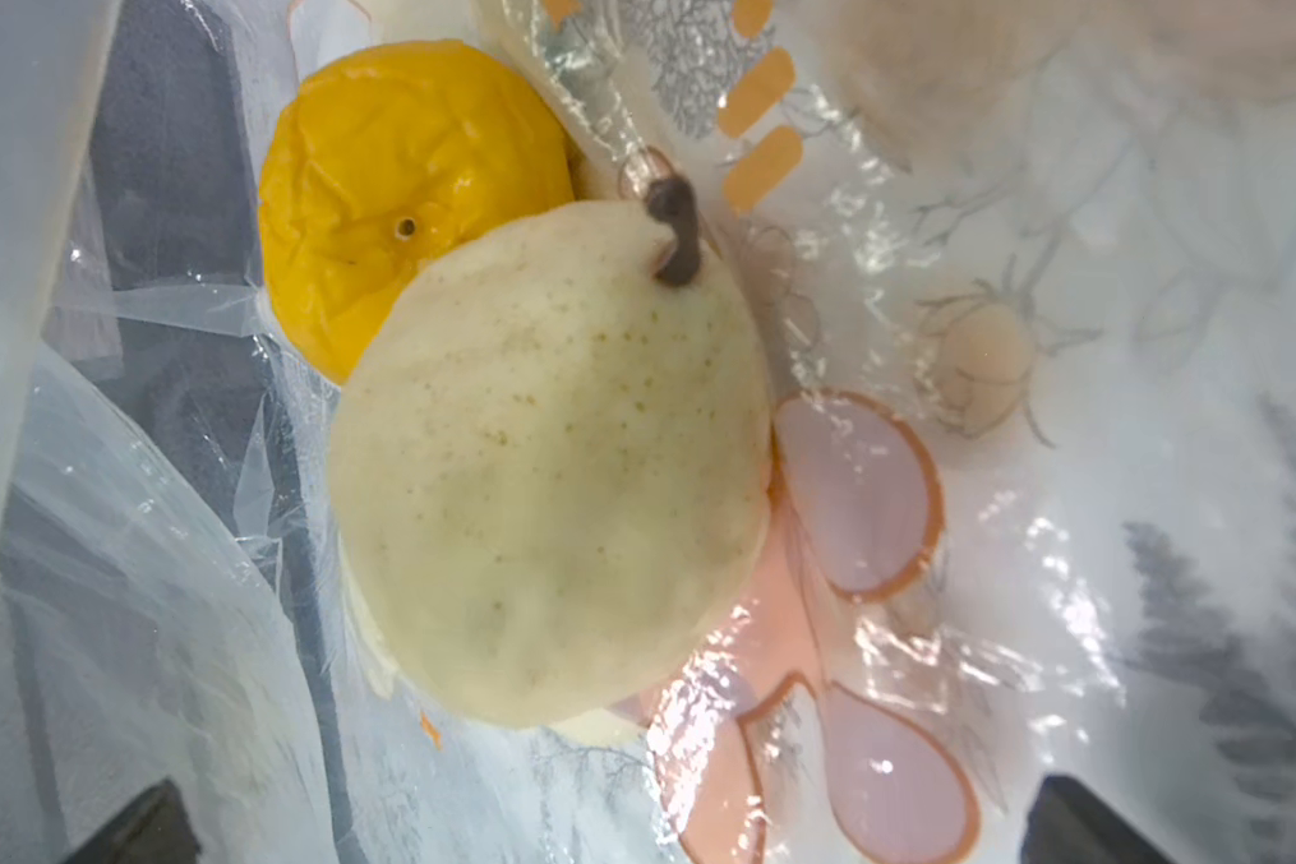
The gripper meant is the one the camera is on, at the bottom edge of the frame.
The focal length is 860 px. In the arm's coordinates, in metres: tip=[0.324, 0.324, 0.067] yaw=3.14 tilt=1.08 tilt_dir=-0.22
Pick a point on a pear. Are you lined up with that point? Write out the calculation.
Pear: at (553, 480)
Where the gripper would land if it went straight down: (944, 675)
Offset right in the picture ≈ -0.035 m
Offset up in the picture ≈ 0.023 m
Picture right, in the arm's axes = (cos(yaw), sin(yaw)) = (cos(3.14), sin(3.14)) = (-1.000, 0.002)
Picture up, in the arm's axes = (-sin(yaw), cos(yaw)) = (-0.002, -1.000)
Move = offset right * picture right + offset up * picture up = -0.035 * (-1.000, 0.002) + 0.023 * (-0.002, -1.000) = (0.035, -0.023) m
Target = tip + move = (0.324, 0.324) + (0.035, -0.023) = (0.359, 0.301) m
Distance to move = sqrt(0.035^2 + (-0.023)^2) = 0.042 m
Lined up (within 0.02 m)? 0.042 >= 0.02, so no
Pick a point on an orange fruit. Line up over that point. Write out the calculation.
Orange fruit: at (395, 190)
Where the gripper would land if it went straight down: (944, 675)
Offset right in the picture ≈ -0.098 m
Offset up in the picture ≈ 0.055 m
Picture right, in the arm's axes = (cos(yaw), sin(yaw)) = (cos(3.14), sin(3.14)) = (-1.000, 0.002)
Picture up, in the arm's axes = (-sin(yaw), cos(yaw)) = (-0.002, -1.000)
Move = offset right * picture right + offset up * picture up = -0.098 * (-1.000, 0.002) + 0.055 * (-0.002, -1.000) = (0.098, -0.055) m
Target = tip + move = (0.324, 0.324) + (0.098, -0.055) = (0.422, 0.269) m
Distance to move = sqrt(0.098^2 + (-0.055)^2) = 0.112 m
Lined up before moving (within 0.02 m)? 0.112 >= 0.02, so no
